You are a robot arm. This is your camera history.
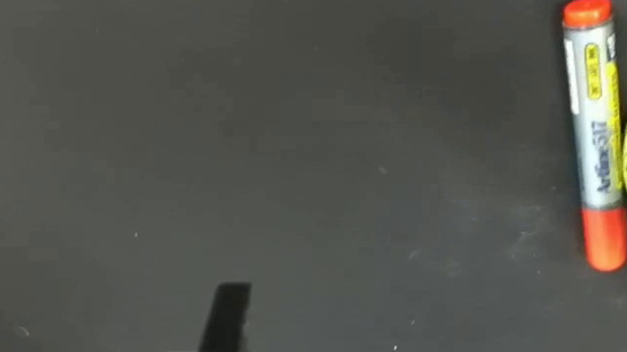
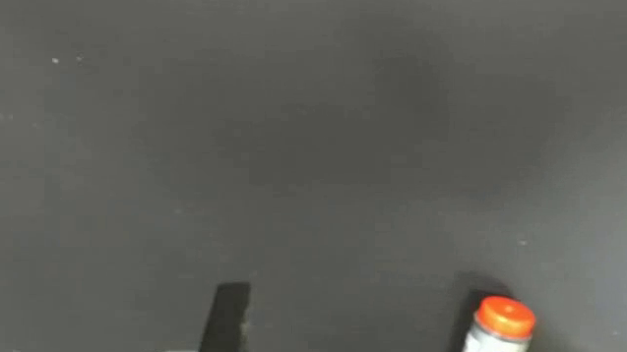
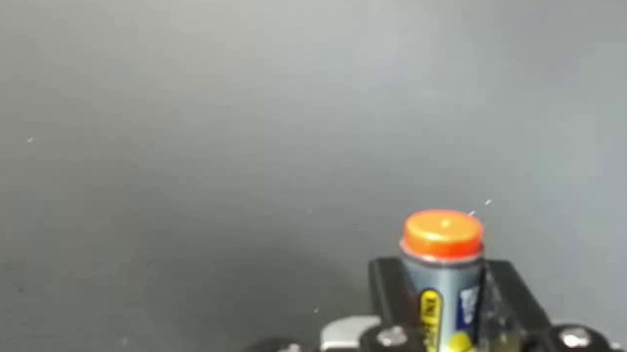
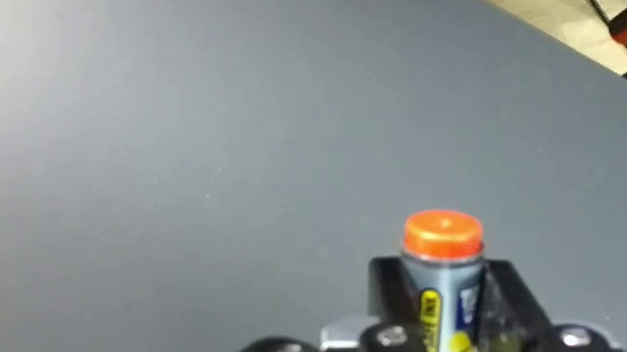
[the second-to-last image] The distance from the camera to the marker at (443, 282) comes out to 16.0 centimeters.
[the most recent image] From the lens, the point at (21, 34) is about 37.3 centimeters away.
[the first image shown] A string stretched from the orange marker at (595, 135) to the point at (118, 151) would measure 22.8 centimeters.
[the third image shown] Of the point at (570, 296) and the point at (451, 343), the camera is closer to the point at (451, 343).
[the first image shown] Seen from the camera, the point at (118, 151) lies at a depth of 37.1 centimeters.
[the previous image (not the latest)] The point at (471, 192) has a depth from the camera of 38.1 centimeters.
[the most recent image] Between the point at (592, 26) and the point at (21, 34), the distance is 113.2 centimeters.
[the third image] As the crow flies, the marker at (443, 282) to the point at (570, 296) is 24.8 centimeters.
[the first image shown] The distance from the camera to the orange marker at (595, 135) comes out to 30.9 centimeters.
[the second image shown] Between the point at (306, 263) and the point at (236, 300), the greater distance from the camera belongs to the point at (306, 263).
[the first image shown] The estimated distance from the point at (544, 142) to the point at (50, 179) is 25.3 centimeters.
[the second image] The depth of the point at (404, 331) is 24.8 centimeters.
